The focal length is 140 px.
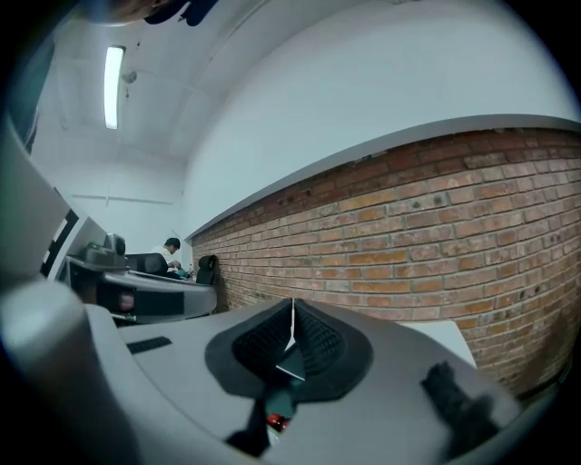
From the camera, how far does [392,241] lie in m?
0.45

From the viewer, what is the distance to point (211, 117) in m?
1.58

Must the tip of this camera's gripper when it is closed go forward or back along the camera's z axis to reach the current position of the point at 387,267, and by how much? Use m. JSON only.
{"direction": "forward", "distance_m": 0.356}

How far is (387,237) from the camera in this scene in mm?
468

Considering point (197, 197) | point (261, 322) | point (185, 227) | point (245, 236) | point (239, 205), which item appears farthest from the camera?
point (185, 227)

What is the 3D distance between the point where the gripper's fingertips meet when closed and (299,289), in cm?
65.8

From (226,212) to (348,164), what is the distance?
905mm

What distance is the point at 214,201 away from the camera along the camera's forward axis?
43.99 inches

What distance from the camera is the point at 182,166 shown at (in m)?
2.30

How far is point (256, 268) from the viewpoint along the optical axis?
944 mm

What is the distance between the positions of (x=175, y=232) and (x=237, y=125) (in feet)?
7.46

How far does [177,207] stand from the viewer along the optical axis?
2.19m

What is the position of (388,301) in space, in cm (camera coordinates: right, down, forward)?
(37.6, 27.1, 44.7)

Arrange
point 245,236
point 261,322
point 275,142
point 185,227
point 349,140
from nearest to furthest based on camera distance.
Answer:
point 261,322
point 349,140
point 275,142
point 245,236
point 185,227

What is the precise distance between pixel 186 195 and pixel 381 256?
9.270ft

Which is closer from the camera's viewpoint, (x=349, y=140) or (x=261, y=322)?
(x=261, y=322)

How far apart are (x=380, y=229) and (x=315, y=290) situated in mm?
416

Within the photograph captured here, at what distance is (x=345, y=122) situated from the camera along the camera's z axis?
1.390 ft

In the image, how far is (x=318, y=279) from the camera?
0.65 meters

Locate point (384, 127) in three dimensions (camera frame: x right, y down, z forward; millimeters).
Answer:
(303, -353, 342)

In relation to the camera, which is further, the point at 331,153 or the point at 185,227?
the point at 185,227

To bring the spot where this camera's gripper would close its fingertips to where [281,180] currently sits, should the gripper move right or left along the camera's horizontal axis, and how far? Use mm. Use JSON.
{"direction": "left", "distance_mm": 51}

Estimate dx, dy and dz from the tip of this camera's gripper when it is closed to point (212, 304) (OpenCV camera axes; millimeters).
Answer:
(-69, 15, 3)

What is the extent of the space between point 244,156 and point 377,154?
0.79 metres

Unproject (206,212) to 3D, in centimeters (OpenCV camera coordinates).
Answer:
(-89.7, -20.4, 126.1)

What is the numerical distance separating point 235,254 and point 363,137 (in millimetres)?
1178

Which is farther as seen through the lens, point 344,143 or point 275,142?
point 275,142
